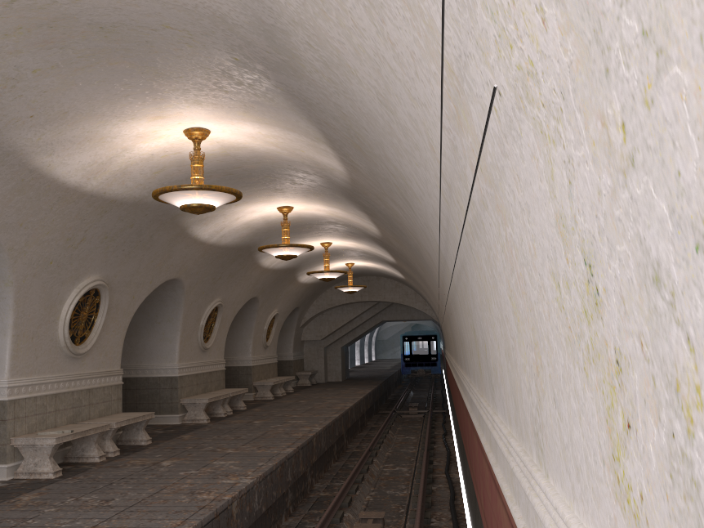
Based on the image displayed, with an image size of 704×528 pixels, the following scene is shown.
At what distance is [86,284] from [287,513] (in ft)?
14.8

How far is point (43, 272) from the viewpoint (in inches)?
362

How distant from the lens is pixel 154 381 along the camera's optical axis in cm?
1483

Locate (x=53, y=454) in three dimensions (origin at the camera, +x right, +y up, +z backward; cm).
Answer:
(-375, -239, -895)

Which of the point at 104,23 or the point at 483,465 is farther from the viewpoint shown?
the point at 104,23

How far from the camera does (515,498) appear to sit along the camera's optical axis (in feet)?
8.06

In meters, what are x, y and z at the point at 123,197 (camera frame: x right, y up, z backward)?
(-3.03, 0.88, -9.55)

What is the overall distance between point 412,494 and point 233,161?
6400 mm

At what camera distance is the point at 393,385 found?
36710 mm

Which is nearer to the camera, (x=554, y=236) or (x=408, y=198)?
(x=554, y=236)

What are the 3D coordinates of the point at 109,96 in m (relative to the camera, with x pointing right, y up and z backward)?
(-2.31, 1.60, -6.87)

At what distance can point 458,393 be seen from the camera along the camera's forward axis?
1025cm

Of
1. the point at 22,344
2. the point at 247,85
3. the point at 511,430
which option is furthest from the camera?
the point at 22,344

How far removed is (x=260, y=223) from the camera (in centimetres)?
1397

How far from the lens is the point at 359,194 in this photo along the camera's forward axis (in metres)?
9.59

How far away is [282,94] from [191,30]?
104 centimetres

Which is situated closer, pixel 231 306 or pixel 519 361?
pixel 519 361

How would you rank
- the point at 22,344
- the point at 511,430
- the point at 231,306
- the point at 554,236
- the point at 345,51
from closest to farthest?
the point at 554,236 → the point at 511,430 → the point at 345,51 → the point at 22,344 → the point at 231,306

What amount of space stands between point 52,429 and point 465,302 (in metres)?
7.31

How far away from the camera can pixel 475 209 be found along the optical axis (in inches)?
89.6

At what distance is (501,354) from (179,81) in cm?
499

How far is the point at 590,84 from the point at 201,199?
737 cm

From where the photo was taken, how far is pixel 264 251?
1285cm
